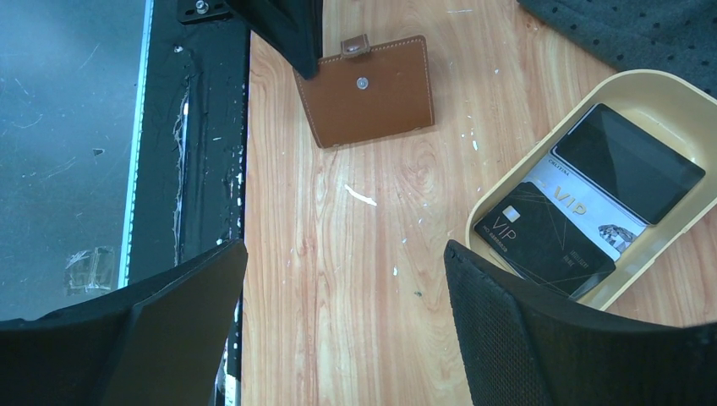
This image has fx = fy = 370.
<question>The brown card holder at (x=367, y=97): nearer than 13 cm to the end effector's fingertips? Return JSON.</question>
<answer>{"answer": false}</answer>
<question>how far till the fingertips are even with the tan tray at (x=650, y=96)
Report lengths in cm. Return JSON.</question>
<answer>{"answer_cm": 14.9}</answer>
